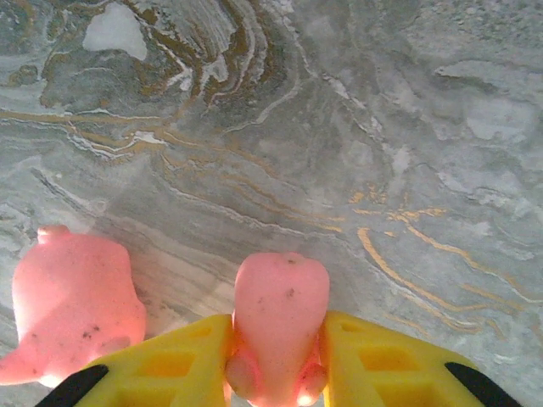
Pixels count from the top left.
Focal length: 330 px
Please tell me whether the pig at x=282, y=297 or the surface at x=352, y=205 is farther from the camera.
The surface at x=352, y=205.
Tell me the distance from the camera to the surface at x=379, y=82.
The camera is 11.2 cm from the surface at x=379, y=82.
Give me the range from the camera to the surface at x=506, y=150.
Approximately 11.2 cm.
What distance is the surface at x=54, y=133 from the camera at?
Around 11.0 cm.
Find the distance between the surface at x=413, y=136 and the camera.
Estimated at 11.2 cm.
